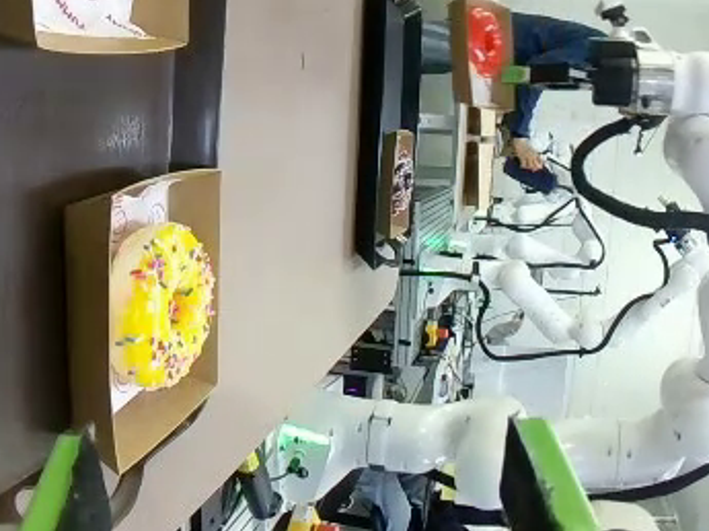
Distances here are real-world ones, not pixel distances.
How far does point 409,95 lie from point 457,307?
2.124m

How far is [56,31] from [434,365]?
104.34 inches

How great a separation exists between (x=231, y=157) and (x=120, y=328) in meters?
0.219

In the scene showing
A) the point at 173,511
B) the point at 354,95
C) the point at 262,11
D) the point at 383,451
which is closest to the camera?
the point at 173,511

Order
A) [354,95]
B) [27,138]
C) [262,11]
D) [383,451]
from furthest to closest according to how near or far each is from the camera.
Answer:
1. [383,451]
2. [354,95]
3. [262,11]
4. [27,138]

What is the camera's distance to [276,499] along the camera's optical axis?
1054 mm

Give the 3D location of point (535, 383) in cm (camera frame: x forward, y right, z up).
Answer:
(282.0, 70.2, -46.5)

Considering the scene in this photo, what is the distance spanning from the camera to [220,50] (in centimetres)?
43.8

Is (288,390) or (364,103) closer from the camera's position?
(288,390)

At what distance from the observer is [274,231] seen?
64.7 cm

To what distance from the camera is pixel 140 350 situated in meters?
0.371

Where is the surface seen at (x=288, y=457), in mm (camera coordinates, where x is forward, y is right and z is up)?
(1139, -101, -302)

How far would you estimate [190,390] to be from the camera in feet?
1.465

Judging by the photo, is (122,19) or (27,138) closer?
(27,138)

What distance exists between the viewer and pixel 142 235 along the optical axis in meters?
0.375

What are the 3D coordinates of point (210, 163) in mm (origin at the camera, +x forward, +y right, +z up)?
(450, -89, 62)

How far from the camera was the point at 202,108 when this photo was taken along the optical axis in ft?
1.448

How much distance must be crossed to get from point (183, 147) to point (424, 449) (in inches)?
31.87

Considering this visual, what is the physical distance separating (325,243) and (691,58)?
1.788ft

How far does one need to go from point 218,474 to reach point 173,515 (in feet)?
0.255

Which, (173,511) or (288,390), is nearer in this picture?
(173,511)

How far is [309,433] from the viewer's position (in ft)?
3.770

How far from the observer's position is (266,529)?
1159 mm
